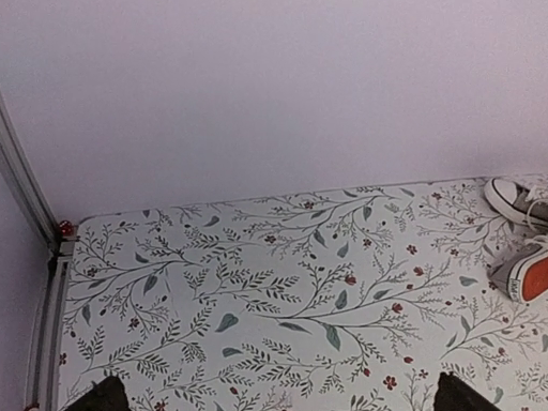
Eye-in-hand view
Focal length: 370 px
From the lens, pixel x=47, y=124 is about 16.2 inches away.
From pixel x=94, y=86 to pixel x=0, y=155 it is 6.5 inches.
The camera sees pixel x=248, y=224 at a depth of 21.4 inches.
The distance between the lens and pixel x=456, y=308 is 17.7 inches.
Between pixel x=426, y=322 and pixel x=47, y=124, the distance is 22.2 inches.
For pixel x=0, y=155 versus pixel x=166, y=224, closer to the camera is pixel x=0, y=155.
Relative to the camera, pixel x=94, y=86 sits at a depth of 15.5 inches.
